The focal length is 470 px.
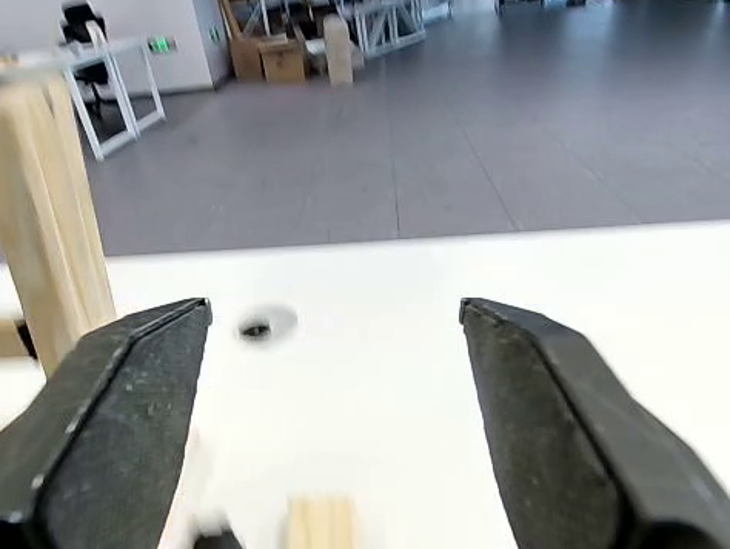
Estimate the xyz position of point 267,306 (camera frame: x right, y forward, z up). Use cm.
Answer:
(-9.3, 43.7, -3.0)

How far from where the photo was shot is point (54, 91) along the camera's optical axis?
0.156 meters

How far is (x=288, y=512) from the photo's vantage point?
0.266 metres

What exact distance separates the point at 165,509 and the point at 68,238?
5.34 inches

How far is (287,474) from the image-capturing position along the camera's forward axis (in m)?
0.288

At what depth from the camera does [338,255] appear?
50.2cm

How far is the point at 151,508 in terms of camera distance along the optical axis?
0.072 m

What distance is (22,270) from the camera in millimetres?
171

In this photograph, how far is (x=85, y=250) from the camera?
0.601 feet

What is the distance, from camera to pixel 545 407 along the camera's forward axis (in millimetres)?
66

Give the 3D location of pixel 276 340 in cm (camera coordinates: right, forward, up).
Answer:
(-7.6, 39.6, -5.6)

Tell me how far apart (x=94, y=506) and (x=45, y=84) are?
0.152 m

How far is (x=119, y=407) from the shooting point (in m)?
0.064

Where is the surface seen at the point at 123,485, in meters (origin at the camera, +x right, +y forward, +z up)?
(-0.034, 0.064, -0.030)
